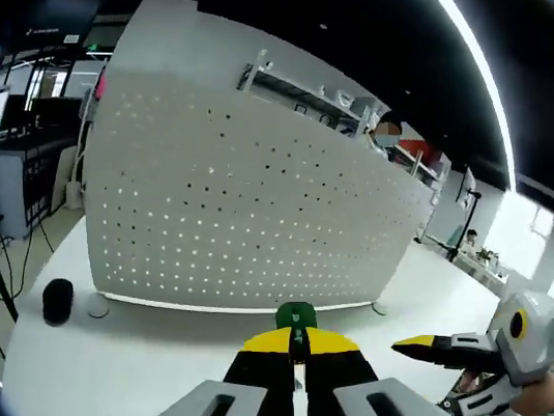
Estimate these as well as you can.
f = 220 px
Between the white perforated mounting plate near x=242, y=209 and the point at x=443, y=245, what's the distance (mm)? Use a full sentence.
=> The real-world distance between the white perforated mounting plate near x=242, y=209 and the point at x=443, y=245 is approximately 2093mm.
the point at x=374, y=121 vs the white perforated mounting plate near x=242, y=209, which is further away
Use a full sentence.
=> For the point at x=374, y=121 versus the white perforated mounting plate near x=242, y=209, the deeper object is the point at x=374, y=121.
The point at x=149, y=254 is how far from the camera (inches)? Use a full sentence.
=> Looking through the camera, the point at x=149, y=254 is about 11.8in away.
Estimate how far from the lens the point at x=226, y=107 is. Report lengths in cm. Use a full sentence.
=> In this image, the depth of the point at x=226, y=107 is roughly 26.6cm.
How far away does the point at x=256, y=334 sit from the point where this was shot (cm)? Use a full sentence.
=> The distance between the lens and the point at x=256, y=334 is 35.4cm.
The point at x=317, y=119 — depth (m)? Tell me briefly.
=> The point at x=317, y=119 is at a depth of 2.955m.
